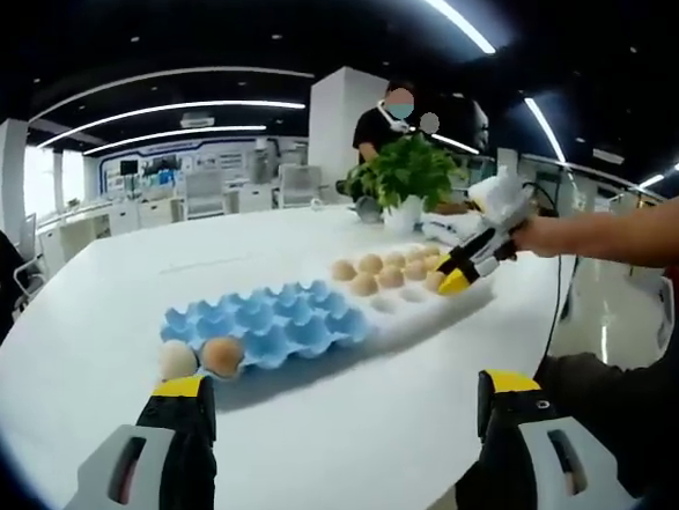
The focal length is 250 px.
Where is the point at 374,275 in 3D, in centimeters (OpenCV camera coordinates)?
(5.5, 3.3, 38.9)

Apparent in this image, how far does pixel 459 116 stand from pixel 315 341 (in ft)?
15.809

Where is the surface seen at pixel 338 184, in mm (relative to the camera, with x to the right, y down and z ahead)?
(-11, -612, 2072)

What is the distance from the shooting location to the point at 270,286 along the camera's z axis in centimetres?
42.1

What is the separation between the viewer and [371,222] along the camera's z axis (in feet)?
3.108

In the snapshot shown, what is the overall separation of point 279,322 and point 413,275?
0.232 m

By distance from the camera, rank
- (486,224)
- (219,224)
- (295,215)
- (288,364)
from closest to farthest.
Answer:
(288,364) < (486,224) < (219,224) < (295,215)

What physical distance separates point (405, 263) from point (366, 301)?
0.154 metres

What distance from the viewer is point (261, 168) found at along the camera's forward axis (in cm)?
325.4

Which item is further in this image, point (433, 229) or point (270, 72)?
point (270, 72)

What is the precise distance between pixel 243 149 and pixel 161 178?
11.269 feet

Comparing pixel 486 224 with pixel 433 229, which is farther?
pixel 433 229

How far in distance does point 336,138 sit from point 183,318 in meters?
3.483

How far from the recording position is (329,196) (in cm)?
338.2

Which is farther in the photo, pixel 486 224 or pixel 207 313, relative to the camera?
pixel 486 224

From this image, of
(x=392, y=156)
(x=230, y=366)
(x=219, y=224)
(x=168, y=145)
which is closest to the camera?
(x=230, y=366)

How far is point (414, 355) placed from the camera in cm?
26.3

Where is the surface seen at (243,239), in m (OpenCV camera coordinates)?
(-0.282, -0.045, 0.682)

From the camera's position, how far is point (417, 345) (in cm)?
28.1

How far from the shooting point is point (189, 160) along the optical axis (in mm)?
5203

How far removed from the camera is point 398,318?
0.286 m

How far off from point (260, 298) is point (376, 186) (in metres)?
0.578

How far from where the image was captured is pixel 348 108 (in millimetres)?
3062
